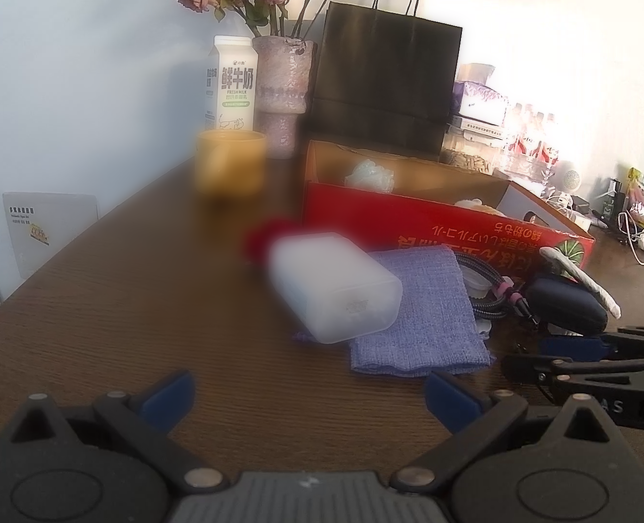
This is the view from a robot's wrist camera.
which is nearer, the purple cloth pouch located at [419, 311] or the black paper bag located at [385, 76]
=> The purple cloth pouch
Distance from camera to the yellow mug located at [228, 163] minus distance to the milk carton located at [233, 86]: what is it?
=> -14 cm
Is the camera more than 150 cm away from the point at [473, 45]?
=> No
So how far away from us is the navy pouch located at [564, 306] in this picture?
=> 22 cm
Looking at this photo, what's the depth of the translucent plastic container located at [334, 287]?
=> 22 cm
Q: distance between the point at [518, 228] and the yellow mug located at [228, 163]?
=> 34 cm
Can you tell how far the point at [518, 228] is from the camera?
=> 32 cm
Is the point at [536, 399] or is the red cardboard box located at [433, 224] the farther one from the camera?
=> The red cardboard box located at [433, 224]
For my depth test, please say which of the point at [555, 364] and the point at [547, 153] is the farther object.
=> The point at [547, 153]
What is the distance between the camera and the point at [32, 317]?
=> 20 cm
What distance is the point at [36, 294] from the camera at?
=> 23 cm
